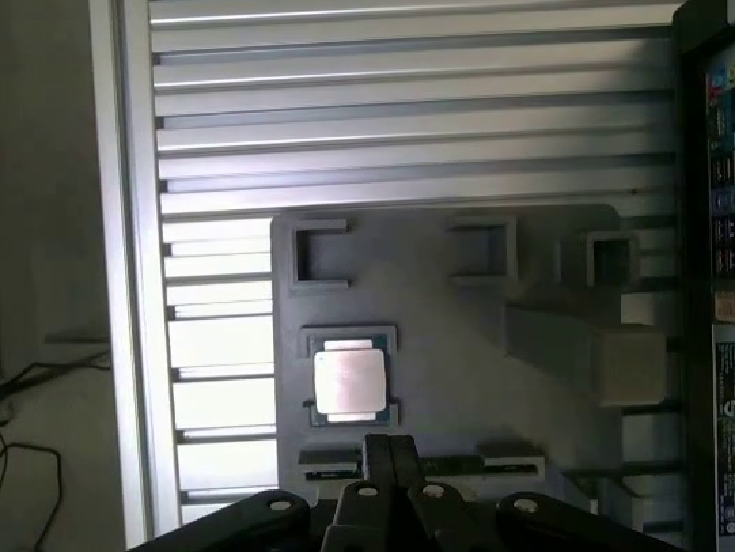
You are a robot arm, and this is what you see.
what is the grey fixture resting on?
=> a slotted metal surface
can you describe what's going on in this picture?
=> a black gripper is reaching in from the bottom of the view, above a grey fixture plate that holds a square processor chip. the plate sits on a slotted metal surface, with a black piece of equipment along the right edge. some dark cables are visible off to the left.
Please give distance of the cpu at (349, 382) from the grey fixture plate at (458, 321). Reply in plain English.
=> Estimated: 77 mm.
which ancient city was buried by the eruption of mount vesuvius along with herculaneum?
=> pompeii was buried by the eruption in 79 ad.
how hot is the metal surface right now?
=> can't tell from a photo
